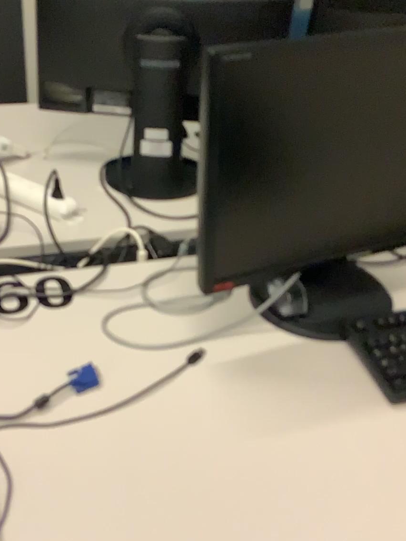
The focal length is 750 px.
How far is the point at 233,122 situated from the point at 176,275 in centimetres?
42

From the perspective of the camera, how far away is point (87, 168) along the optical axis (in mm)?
1712

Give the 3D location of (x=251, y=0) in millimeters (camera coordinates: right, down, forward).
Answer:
(103, -570, 1541)

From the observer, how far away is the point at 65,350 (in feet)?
3.80

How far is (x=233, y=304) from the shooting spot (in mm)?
1266

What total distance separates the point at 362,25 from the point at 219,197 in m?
0.77

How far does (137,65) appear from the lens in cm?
149

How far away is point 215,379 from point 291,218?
0.87 ft

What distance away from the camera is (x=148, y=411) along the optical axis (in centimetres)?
106

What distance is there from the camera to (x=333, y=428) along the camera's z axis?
3.45 ft

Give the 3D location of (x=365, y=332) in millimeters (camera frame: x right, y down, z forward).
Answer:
(258, 98, 1199)

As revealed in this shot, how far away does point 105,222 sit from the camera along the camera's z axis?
1.52 m

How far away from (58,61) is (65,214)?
349 millimetres

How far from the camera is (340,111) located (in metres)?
1.07

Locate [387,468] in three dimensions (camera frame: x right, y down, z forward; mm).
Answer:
(239, 255, 997)

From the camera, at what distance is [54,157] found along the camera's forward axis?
1748mm
